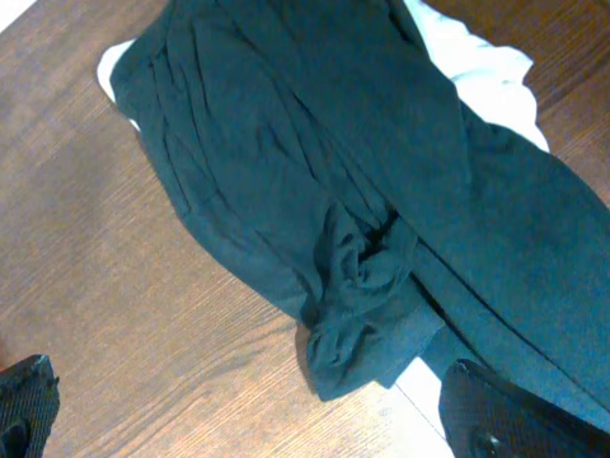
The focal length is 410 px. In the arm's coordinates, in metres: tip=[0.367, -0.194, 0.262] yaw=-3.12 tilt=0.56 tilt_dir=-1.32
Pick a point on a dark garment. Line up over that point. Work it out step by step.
Dark garment: at (385, 211)
Going straight down, the gripper lands at: (291, 303)
Error right in the picture ~ 0.079 m
Error up in the picture ~ 0.078 m
Picture right, in the arm's axes = (cos(yaw), sin(yaw)) = (cos(-3.12), sin(-3.12)) = (-1.000, -0.022)
Picture up, in the arm's axes = (-sin(yaw), cos(yaw)) = (0.022, -1.000)
Move = error right * picture right + error up * picture up = 0.079 * (-1.000, -0.022) + 0.078 * (0.022, -1.000) = (-0.077, -0.080) m
Target = tip + move = (0.367, -0.194) + (-0.077, -0.080) = (0.290, -0.274) m
Distance to move = sqrt((-0.077)**2 + (-0.080)**2) = 0.111 m
Lined up before the move (within 0.02 m)? 0.111 >= 0.02, so no
